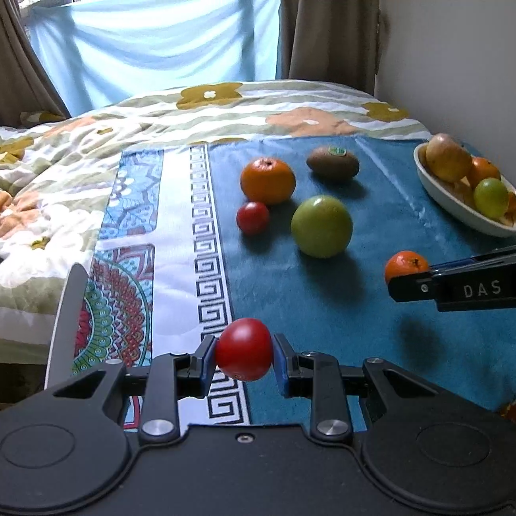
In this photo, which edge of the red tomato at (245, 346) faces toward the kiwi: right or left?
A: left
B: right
B
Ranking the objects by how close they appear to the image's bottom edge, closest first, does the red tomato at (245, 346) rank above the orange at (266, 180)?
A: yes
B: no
A
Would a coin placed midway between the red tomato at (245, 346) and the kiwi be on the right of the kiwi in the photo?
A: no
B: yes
A
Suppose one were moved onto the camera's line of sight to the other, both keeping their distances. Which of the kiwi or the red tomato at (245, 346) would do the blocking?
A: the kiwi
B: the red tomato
B
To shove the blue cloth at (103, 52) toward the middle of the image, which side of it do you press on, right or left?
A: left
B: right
A
